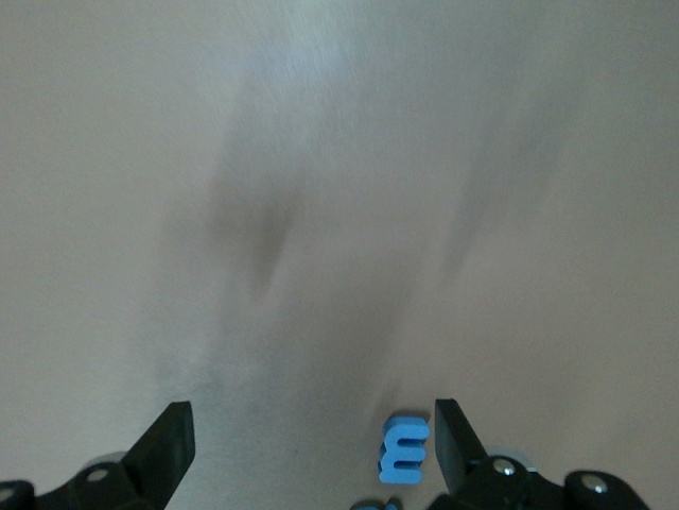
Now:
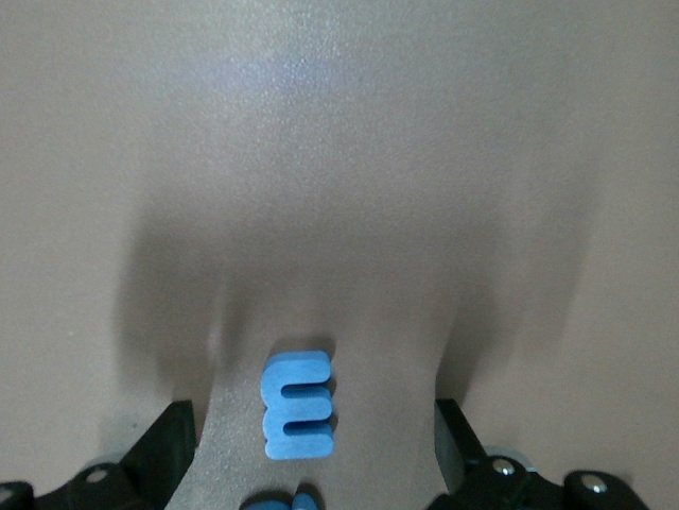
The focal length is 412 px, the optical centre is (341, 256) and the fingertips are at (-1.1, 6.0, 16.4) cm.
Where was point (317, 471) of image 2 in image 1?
[408, 492]
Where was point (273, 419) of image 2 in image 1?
[388, 458]
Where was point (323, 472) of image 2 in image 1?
[411, 493]
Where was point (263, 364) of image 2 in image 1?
[384, 423]
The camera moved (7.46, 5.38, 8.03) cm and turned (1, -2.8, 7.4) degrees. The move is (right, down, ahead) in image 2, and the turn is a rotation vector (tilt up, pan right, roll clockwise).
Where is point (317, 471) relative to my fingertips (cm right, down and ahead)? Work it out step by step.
In image 1: (408, 492)
Lens distortion: small
Without the rotation = (408, 492) rotated by (-1, 2.8, -7.4) degrees = (461, 492)
Disparity in x = 461 - 317 = 144 px
Pixels from centre = 461 - 341 = 120 px
Depth = (focal length * move right - pixels from centre * move ahead) / disparity = (412 * 7.46 - 120 * 8.03) / 144 = (3073.52 - 963.6) / 144 = 2109.92 / 144 = 14.7 cm
Right of the camera = (x - centre x) * depth / focal length = (317 - 341) * 14.7 / 412 = -0.9 cm
Down from the camera = (y - centre y) * depth / focal length = (471 - 256) * 14.7 / 412 = 7.7 cm
Offset = (right, down, depth) - fingertips = (-0.9, 7.7, 14.7) - (-1.1, 6.0, 16.4) = (0.2, 1.7, -1.7) cm
Is that point where the fingertips would close? maybe
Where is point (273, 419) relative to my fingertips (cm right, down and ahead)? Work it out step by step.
In image 1: (388, 458)
Lens distortion: small
Without the rotation = (388, 458) rotated by (-1, 2.8, -7.4) degrees = (436, 460)
Disparity in x = 436 - 273 = 163 px
Pixels from centre = 436 - 341 = 95 px
Depth = (focal length * move right - pixels from centre * move ahead) / disparity = (412 * 7.46 - 95 * 8.03) / 163 = (3073.52 - 762.85) / 163 = 2310.67 / 163 = 14.2 cm
Right of the camera = (x - centre x) * depth / focal length = (273 - 341) * 14.2 / 412 = -2.3 cm
Down from the camera = (y - centre y) * depth / focal length = (419 - 256) * 14.2 / 412 = 5.6 cm
Offset = (right, down, depth) - fingertips = (-2.3, 5.6, 14.2) - (-1.1, 6.0, 16.4) = (-1.2, -0.4, -2.2) cm
Is that point where the fingertips would close? yes
